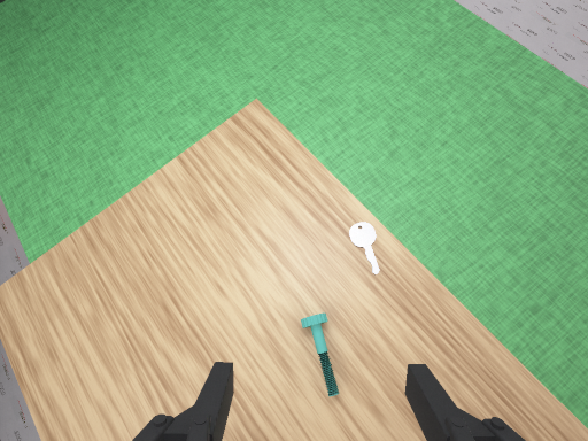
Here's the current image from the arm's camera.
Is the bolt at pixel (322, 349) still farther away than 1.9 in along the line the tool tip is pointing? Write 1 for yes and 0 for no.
1
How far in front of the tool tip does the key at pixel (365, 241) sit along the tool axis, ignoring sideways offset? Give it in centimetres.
About 17.2 cm along the axis.
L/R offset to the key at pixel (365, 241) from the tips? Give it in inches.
Best guess: 2.3 in to the right.
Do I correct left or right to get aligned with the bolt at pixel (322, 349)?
Right, judging by the image.
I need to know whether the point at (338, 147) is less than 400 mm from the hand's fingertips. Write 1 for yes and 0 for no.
1
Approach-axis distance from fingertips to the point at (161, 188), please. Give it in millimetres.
About 234 mm.
